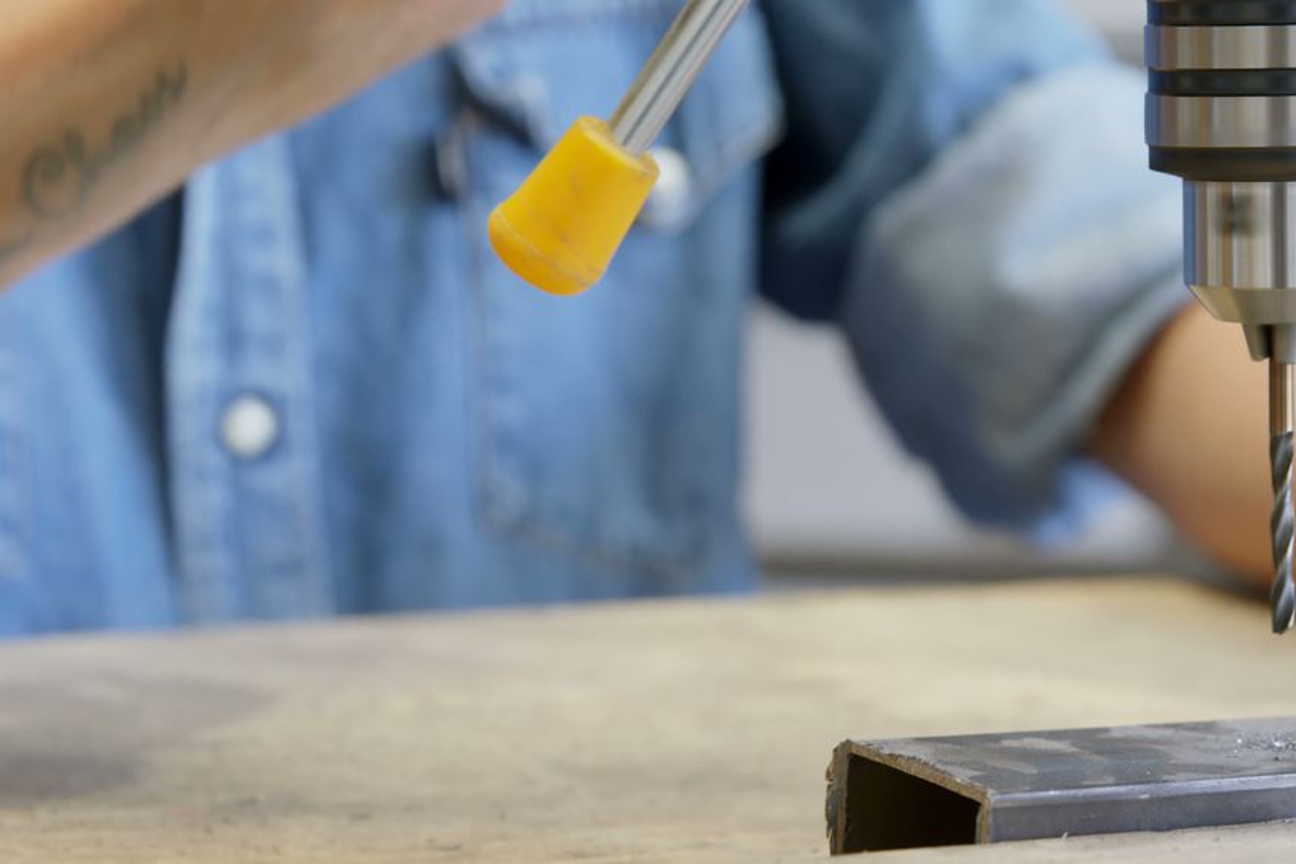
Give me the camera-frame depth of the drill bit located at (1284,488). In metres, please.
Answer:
About 0.784 metres.
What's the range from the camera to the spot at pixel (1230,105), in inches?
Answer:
Close to 29.2 inches.
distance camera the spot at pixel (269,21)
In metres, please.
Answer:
The spot at pixel (269,21) sits about 0.835 metres away.
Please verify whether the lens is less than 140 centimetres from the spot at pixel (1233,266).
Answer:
Yes
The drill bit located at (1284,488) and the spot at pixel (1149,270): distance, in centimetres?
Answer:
That's roughly 39.6 centimetres.
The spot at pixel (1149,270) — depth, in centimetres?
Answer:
Looks like 117.3 centimetres.
